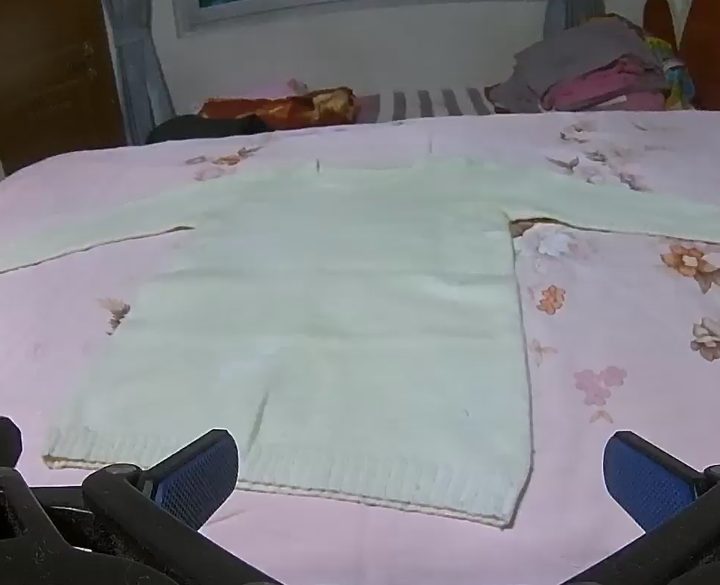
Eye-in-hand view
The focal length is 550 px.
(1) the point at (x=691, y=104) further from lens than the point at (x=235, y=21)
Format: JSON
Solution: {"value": false}
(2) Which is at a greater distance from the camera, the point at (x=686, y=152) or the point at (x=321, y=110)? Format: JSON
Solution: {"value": "point at (x=321, y=110)"}
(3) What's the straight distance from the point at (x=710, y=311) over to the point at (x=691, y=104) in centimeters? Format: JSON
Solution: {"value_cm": 147.3}
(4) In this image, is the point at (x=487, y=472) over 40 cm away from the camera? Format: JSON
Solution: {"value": false}
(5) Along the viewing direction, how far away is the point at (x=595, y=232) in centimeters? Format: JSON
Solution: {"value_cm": 52.7}
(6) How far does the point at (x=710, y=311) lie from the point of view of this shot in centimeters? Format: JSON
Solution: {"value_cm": 39.2}
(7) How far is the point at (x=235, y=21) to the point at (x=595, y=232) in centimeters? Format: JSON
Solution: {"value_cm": 203.7}
